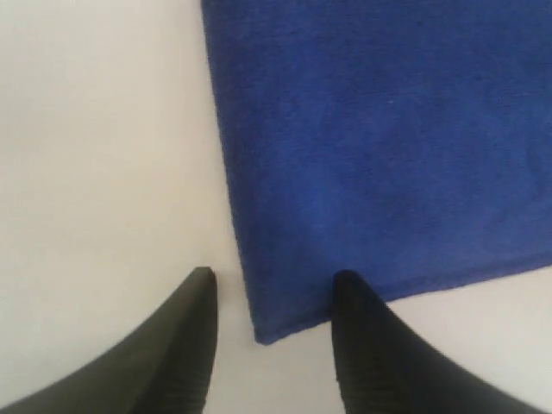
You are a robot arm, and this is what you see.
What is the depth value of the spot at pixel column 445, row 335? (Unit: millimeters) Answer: 145 millimeters
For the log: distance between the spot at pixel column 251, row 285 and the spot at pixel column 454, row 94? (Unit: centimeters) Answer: 8.6 centimeters
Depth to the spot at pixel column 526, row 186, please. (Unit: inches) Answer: 5.6 inches
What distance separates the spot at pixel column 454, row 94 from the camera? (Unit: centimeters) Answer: 13.3 centimeters
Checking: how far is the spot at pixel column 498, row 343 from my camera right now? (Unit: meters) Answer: 0.150 meters
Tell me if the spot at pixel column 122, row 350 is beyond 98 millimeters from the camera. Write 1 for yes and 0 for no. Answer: 0
